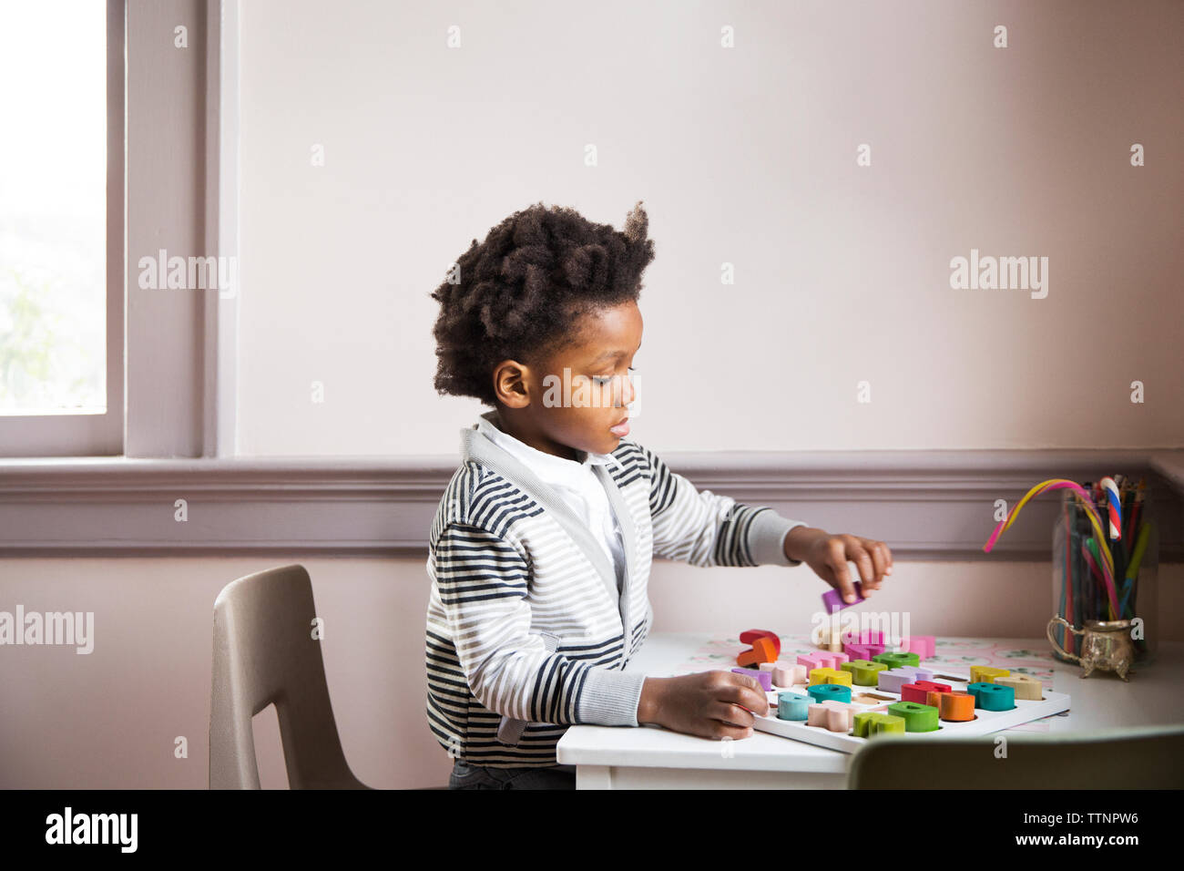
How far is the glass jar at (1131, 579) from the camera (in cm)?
116.0
